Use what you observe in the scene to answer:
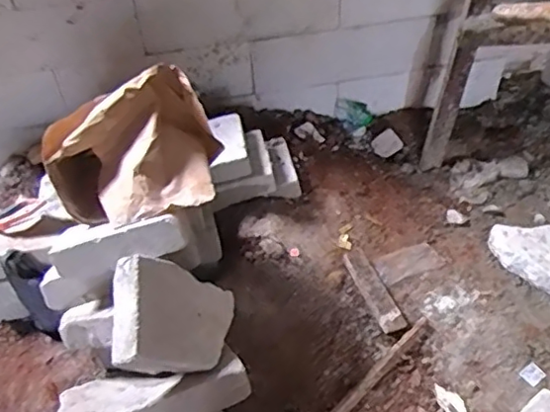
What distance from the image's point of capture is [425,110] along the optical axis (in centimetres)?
206.7

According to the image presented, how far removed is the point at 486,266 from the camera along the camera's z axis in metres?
1.696

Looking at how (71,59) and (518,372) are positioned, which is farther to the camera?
(71,59)

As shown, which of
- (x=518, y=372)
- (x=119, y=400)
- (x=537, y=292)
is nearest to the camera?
(x=119, y=400)

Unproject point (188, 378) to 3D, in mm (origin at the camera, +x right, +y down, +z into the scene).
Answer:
(-168, 337, 1167)

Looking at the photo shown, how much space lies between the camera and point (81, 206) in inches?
50.37

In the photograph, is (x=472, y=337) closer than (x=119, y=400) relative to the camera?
No

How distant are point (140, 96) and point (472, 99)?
1284mm

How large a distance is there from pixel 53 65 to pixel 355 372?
117.6 cm

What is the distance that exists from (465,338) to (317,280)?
1.336 ft

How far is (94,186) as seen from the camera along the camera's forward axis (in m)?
1.271

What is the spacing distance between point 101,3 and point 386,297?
3.583 feet

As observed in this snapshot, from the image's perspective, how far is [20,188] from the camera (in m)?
1.851

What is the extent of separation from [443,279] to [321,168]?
19.66 inches

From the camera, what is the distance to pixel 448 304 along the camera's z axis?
1600mm

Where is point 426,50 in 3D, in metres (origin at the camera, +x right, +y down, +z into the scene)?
(0.485, -0.496, 1.920)

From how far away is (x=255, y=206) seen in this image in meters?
1.684

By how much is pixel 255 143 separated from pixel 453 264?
0.652 meters

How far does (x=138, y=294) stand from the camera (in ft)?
3.593

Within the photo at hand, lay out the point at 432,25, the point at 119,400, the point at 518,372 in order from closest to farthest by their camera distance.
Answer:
1. the point at 119,400
2. the point at 518,372
3. the point at 432,25

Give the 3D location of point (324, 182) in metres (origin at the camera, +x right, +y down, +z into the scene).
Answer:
(0.153, -0.073, 1.834)

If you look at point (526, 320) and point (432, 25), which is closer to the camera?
point (526, 320)

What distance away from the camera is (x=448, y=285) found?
1.647 m
